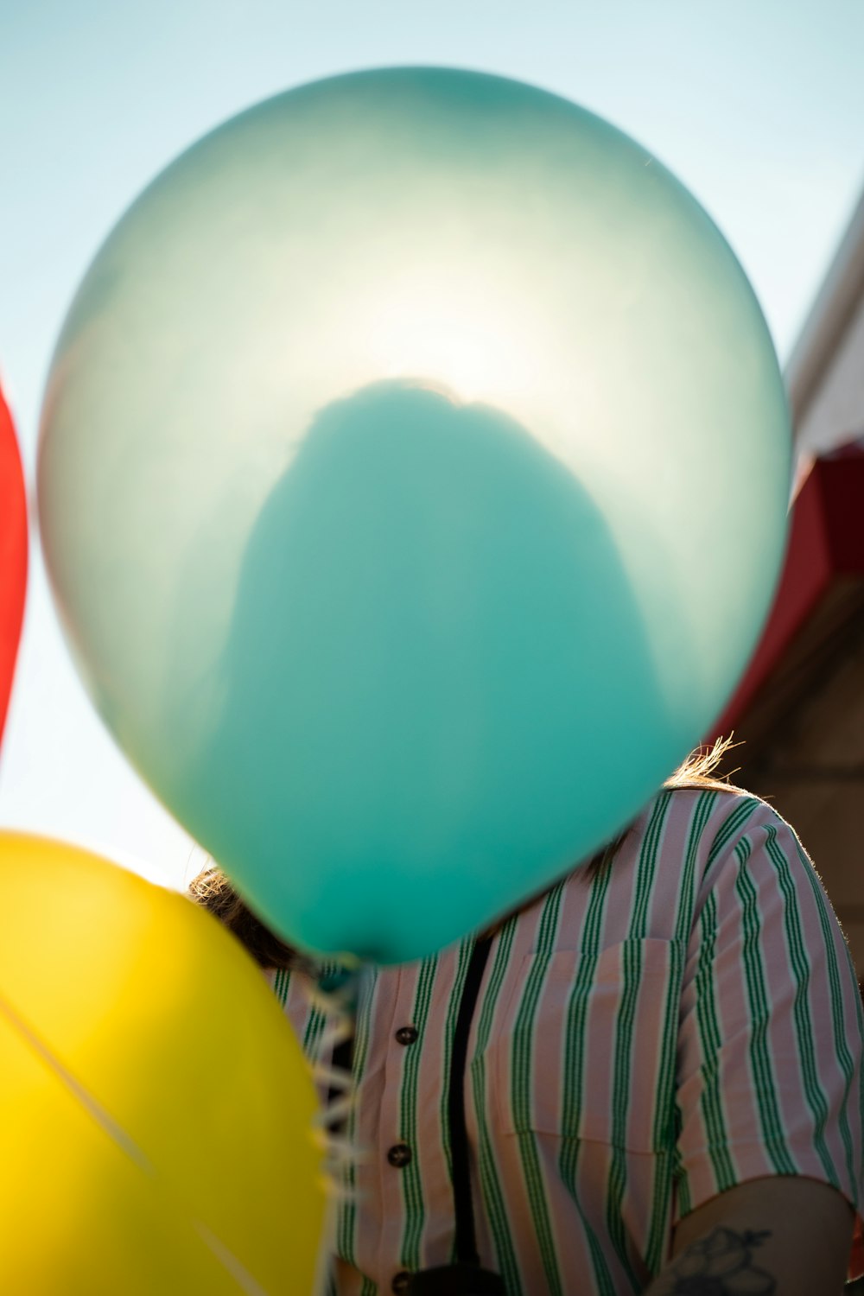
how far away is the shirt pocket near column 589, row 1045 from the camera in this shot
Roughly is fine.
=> From the viewpoint of this photo, the shirt pocket near column 589, row 1045 is 1.12 m away.
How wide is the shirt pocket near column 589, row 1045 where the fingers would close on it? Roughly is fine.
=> The width across the shirt pocket near column 589, row 1045 works out to 0.12 m.
